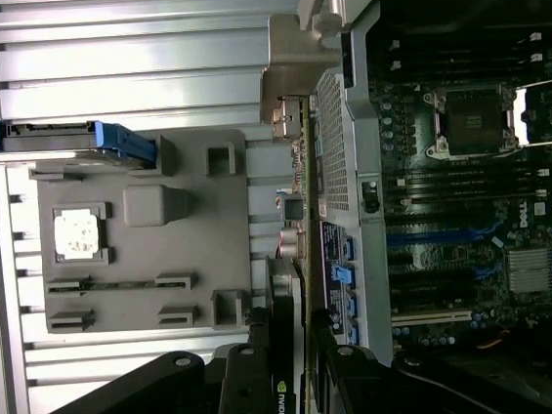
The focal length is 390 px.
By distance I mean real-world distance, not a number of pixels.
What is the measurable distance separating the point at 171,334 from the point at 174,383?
1.136 feet

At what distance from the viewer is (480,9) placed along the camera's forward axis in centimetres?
35.1

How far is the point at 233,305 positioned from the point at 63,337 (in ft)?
0.633

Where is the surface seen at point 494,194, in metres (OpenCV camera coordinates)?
(0.227, -0.013, 0.401)

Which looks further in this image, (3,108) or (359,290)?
(3,108)

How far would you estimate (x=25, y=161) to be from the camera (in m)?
0.262

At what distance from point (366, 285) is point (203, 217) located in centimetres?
21.1

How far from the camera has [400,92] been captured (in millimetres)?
394

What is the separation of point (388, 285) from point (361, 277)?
17 mm

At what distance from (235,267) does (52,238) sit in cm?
19.3

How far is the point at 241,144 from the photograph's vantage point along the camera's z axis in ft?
1.328

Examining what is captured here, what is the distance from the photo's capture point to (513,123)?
0.394 meters

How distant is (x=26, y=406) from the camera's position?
0.408 meters

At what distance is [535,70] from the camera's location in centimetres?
40.0

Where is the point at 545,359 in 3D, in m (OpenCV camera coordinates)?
(0.239, 0.136, 0.341)

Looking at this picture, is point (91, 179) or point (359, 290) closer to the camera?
point (359, 290)

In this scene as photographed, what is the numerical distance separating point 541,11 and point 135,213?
0.406m

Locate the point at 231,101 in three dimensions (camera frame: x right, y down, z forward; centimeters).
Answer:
(-4.8, -11.2, 40.6)

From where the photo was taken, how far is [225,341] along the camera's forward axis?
0.415 metres

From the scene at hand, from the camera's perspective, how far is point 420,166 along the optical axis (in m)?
0.397
